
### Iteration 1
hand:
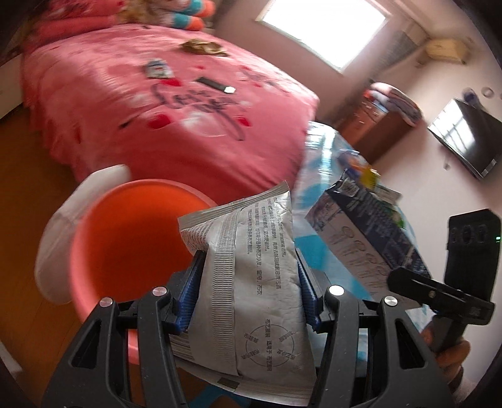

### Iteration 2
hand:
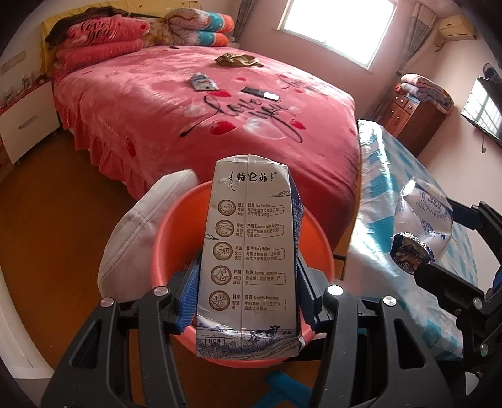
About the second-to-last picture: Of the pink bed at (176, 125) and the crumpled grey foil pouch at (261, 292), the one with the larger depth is the pink bed.
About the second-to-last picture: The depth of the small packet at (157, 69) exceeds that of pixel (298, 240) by 23.7 centimeters.
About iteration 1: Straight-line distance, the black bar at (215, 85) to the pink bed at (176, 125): 36.0 centimeters.
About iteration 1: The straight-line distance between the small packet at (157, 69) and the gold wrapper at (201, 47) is 49.4 centimeters.
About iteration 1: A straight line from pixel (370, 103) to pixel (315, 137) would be 188.5 centimeters long.
